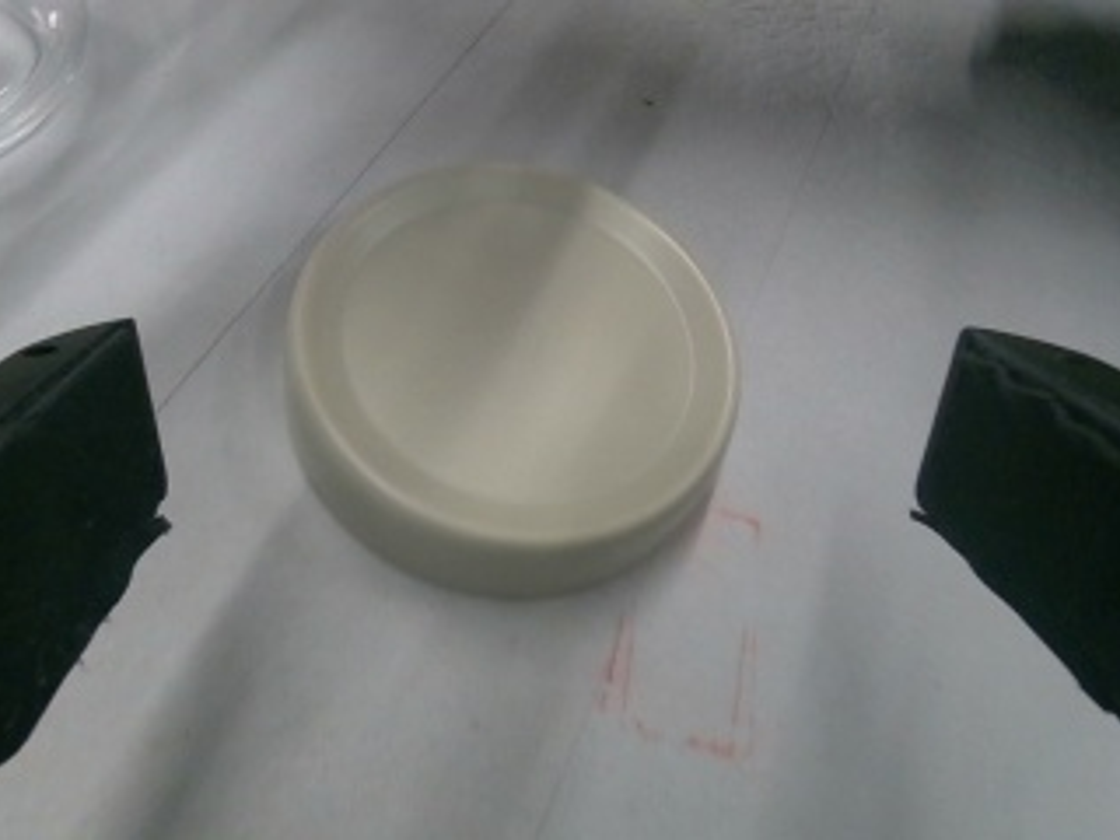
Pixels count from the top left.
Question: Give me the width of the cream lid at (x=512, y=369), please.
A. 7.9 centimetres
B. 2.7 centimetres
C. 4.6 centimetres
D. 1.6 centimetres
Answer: A

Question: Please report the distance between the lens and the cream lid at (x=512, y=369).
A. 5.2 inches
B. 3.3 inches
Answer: A

